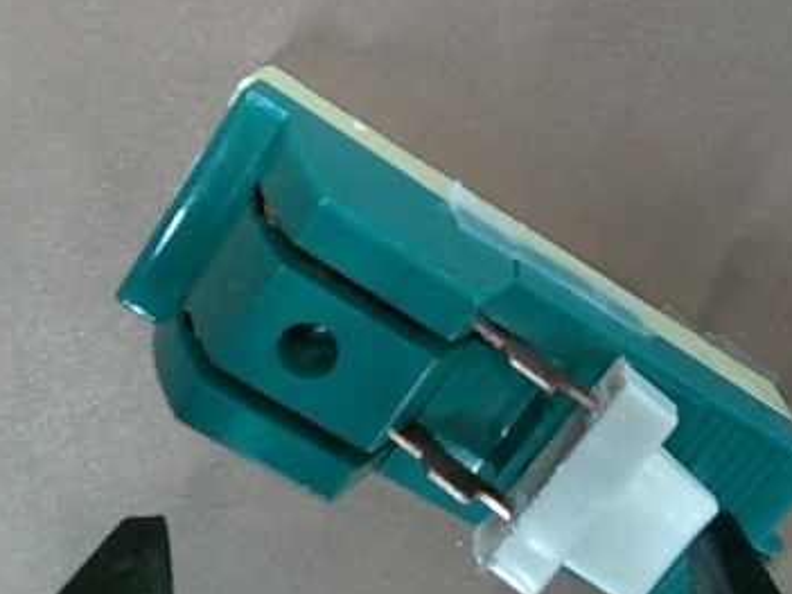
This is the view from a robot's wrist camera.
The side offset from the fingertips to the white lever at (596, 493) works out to 2.7 cm to the right.
